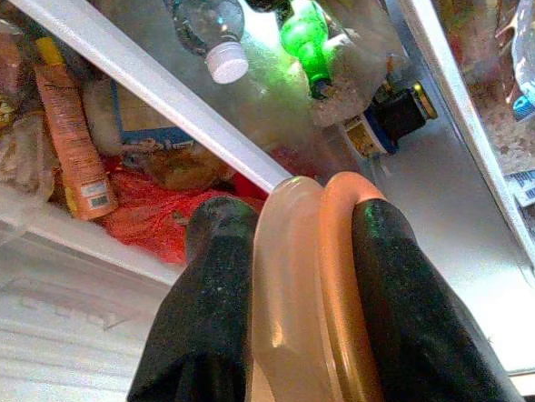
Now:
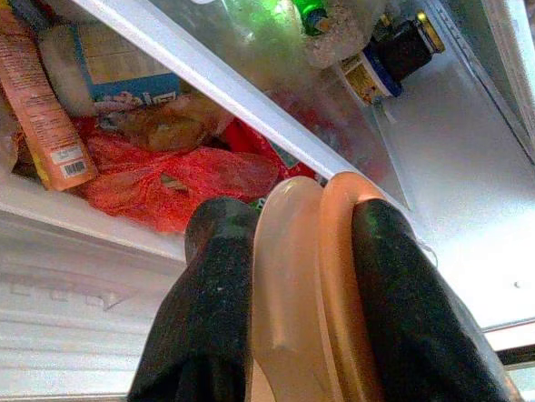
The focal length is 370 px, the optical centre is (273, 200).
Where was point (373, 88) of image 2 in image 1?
[371, 145]
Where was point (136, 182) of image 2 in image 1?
[150, 216]
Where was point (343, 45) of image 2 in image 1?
[345, 108]
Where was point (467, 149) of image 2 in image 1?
[452, 208]
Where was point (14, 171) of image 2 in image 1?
[49, 201]
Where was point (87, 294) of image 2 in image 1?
[90, 312]
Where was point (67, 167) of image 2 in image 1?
[93, 200]
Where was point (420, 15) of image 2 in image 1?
[416, 86]
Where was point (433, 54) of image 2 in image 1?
[427, 119]
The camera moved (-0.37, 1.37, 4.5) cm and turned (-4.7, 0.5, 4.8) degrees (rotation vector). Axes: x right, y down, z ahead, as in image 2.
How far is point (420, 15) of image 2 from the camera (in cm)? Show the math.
Same point in image 1: (416, 86)
Lens distortion: small
Corrected for the turn = (416, 86) rotated by (4.7, -0.5, -4.8) degrees = (405, 40)
Parallax in y = 40 - 15 = 25 px
Pixels from centre = 40 - 200 = -160 px
Depth = (focal length · move down - pixels from centre · move ahead) / parallax = (370 · 1.37 - (-160) · 4.5) / 25 = (506.9 - (-720)) / 25 = 1226.9 / 25 = 49.1 cm
